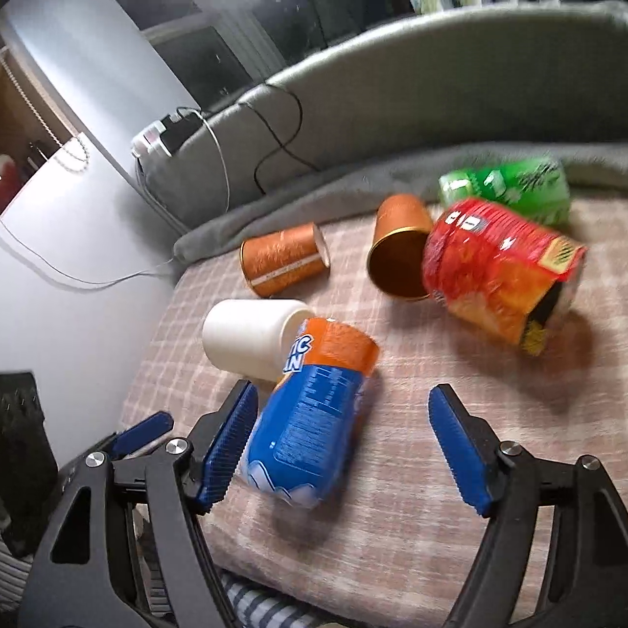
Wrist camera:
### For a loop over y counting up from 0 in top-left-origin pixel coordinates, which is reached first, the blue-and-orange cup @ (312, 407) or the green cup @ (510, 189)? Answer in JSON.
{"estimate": "the green cup"}

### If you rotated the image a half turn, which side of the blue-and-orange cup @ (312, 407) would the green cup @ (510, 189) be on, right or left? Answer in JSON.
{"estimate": "left"}

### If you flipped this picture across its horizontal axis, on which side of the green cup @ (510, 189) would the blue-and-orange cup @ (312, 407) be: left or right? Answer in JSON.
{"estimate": "left"}

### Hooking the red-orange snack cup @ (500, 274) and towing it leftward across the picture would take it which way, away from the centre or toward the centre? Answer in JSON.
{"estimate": "toward the centre"}

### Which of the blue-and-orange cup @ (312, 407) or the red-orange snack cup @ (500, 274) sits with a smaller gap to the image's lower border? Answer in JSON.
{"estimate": "the blue-and-orange cup"}

